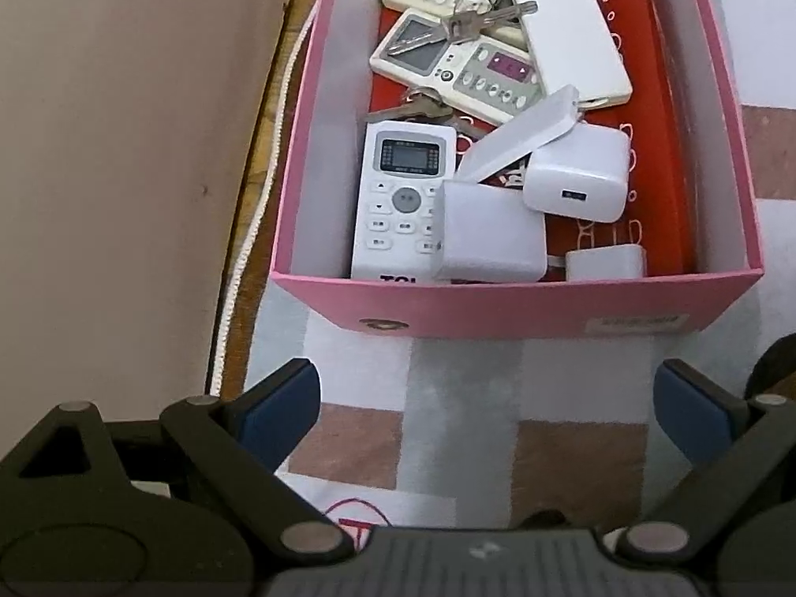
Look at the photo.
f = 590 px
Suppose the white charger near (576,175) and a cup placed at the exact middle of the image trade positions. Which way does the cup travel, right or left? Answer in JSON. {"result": "right"}
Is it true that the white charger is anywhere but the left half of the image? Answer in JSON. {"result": "yes"}
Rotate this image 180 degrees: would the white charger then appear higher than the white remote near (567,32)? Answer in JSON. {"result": "yes"}
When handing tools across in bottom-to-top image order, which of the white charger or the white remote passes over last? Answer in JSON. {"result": "the white remote"}
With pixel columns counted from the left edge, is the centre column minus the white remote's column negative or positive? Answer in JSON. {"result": "negative"}
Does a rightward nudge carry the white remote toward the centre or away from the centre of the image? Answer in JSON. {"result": "away from the centre"}
